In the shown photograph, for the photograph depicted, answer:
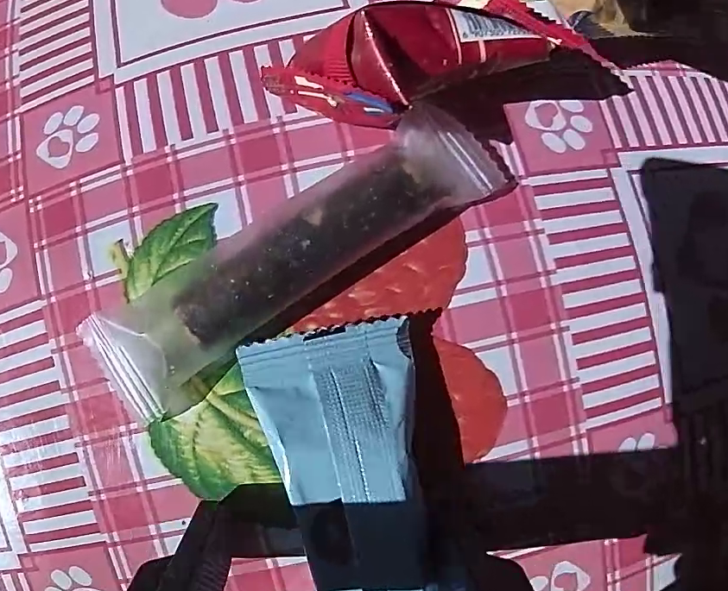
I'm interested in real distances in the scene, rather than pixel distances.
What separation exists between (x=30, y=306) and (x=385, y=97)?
99 millimetres

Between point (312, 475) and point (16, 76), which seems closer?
point (312, 475)

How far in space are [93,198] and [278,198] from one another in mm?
48

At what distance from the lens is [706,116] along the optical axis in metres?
0.136

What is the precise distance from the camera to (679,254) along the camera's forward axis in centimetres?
13.0

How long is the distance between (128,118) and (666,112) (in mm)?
151

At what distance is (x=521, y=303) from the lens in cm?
12.5

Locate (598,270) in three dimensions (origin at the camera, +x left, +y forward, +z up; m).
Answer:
(-0.060, 0.127, 0.008)

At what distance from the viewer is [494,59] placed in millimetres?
102

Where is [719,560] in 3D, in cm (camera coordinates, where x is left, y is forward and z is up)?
(-11.3, 12.2, -7.5)

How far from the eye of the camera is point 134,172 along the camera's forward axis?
12.3 centimetres

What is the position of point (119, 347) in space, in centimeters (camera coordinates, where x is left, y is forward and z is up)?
(5.1, 10.3, -1.0)

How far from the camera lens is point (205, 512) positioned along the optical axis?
0.106 metres

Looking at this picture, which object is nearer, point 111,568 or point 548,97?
point 111,568

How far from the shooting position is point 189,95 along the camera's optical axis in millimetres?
126

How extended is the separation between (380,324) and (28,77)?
124 mm

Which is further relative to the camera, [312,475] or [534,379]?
[534,379]

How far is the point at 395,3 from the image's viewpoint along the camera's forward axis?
0.319 ft

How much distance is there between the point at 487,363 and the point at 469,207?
0.038 meters

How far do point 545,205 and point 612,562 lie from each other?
0.316 feet

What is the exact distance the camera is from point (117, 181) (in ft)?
0.401
